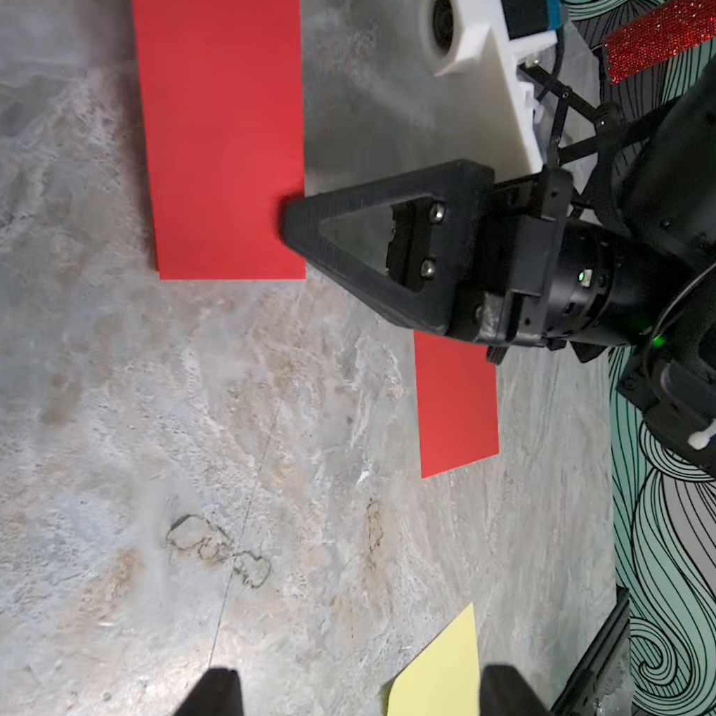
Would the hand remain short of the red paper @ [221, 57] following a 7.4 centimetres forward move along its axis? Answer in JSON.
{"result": true}
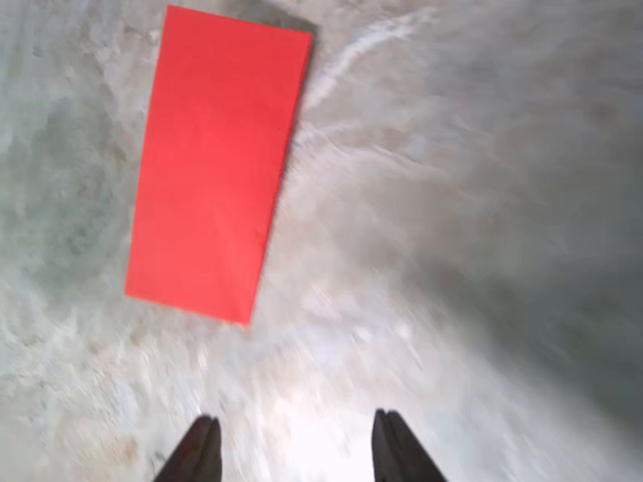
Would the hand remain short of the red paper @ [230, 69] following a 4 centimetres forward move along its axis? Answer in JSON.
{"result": true}
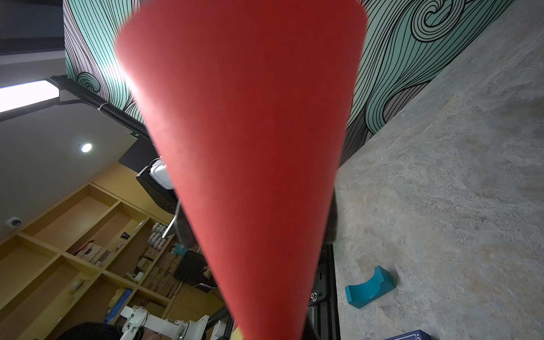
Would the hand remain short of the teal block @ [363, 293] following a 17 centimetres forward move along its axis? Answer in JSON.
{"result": false}
